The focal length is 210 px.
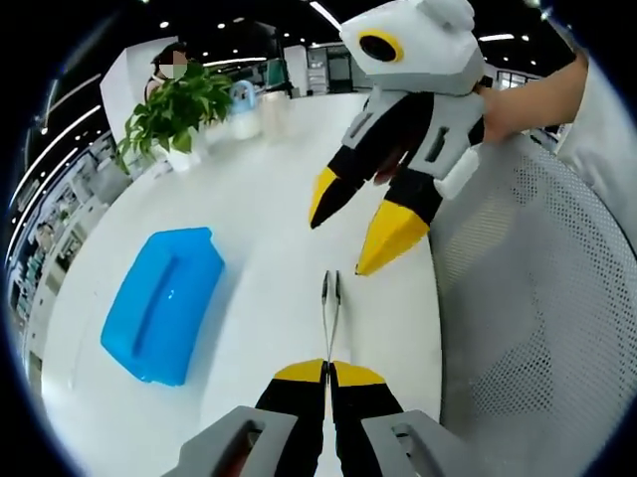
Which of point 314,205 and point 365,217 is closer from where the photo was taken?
point 314,205

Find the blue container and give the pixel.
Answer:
(164, 303)

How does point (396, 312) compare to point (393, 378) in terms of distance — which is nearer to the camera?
point (393, 378)

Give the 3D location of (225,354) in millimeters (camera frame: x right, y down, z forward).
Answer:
(-99, 91, 165)

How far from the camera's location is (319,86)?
410.3cm

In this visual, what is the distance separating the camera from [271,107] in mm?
387

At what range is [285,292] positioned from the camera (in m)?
0.204

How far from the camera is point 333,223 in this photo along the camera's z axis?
0.859ft

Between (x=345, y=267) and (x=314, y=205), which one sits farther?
(x=345, y=267)

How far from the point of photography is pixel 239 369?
15.6 centimetres

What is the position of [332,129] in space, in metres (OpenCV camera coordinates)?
(0.007, -0.371, 0.524)

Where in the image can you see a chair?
(537,318)

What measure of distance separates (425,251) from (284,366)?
0.187 m

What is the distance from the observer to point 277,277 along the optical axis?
217 mm

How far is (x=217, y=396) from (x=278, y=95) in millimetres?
556

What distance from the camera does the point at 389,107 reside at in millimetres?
112

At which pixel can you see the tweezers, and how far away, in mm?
(336, 292), 198 mm

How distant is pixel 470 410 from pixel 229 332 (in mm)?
236

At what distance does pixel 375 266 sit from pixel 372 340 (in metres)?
0.084

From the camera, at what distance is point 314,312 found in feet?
0.617

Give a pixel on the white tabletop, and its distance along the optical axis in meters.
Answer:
[270, 190], 0.331 meters
